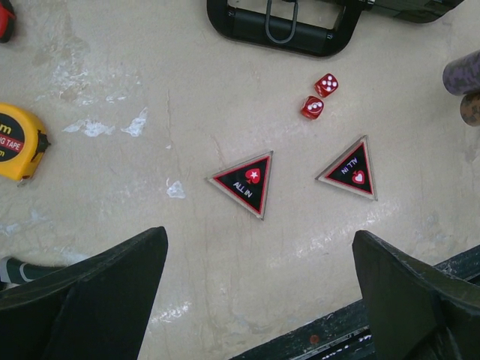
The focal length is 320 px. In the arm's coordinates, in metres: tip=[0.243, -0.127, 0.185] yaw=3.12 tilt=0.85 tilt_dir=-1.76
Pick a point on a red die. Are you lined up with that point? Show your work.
Red die: pixel (325, 86)
Spot straight below the gripper: (234, 205)
Error right in the image ≈ 0.087 m
Error up in the image ≈ 0.117 m
Image right, in the arm's axes = (cos(yaw), sin(yaw)) = (cos(3.12), sin(3.12)) = (-1.000, 0.022)
Image up, in the arm's axes = (-sin(yaw), cos(yaw)) = (-0.022, -1.000)
Move = error right · image right + error up · image up = 0.087 · (-1.000, 0.022) + 0.117 · (-0.022, -1.000) = (-0.090, -0.115) m
Goal = tip + move = (0.243, -0.127) + (-0.090, -0.115) = (0.153, -0.242) m
Distance to move = √((-0.090)² + (-0.115)²) = 0.146 m
Lined up (within 0.02 m)? 0.146 ≥ 0.02, so no
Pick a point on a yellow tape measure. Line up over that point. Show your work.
Yellow tape measure: pixel (1, 142)
Spot straight below the gripper: (234, 205)
Error right in the image ≈ -0.191 m
Error up in the image ≈ 0.056 m
Image right, in the arm's axes = (cos(yaw), sin(yaw)) = (cos(3.12), sin(3.12)) = (-1.000, 0.022)
Image up, in the arm's axes = (-sin(yaw), cos(yaw)) = (-0.022, -1.000)
Move = error right · image right + error up · image up = -0.191 · (-1.000, 0.022) + 0.056 · (-0.022, -1.000) = (0.190, -0.060) m
Goal = tip + move = (0.243, -0.127) + (0.190, -0.060) = (0.433, -0.187) m
Distance to move = √(0.190² + (-0.060)²) = 0.199 m
Already lined up (within 0.02 m)? 0.199 ≥ 0.02, so no
